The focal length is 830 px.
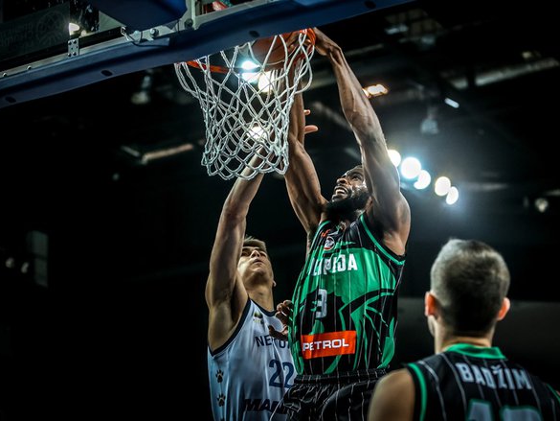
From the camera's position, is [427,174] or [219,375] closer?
[219,375]

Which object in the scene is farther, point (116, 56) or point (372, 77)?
point (372, 77)

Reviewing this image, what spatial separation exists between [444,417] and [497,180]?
25.6 ft

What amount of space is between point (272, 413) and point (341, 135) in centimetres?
515

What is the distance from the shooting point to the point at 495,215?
9.41 m

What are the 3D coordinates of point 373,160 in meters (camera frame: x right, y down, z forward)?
(0.44, -0.24, 3.93)

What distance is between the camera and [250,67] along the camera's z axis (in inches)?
159

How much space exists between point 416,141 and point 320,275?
5.04m

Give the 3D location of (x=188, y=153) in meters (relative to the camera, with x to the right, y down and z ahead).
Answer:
(-1.09, -0.67, 9.93)

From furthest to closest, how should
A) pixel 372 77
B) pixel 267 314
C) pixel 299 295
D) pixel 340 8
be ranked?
pixel 372 77, pixel 267 314, pixel 299 295, pixel 340 8

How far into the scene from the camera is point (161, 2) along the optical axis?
3235 millimetres

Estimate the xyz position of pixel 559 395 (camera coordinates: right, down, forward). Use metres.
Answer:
(0.82, 0.54, 2.44)

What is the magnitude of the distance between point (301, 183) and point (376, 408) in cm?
233

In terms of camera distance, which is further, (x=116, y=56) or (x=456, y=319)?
(x=116, y=56)

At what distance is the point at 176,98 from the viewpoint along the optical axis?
903cm

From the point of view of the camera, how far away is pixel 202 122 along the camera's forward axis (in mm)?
8945

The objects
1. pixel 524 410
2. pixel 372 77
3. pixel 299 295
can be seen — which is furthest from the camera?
pixel 372 77

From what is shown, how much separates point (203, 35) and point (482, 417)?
1.86 m

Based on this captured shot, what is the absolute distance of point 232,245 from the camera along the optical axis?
180 inches

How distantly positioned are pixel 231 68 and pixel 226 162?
0.45 meters

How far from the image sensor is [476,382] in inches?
92.9

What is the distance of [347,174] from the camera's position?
4.43m

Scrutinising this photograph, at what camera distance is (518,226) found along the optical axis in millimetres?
9316
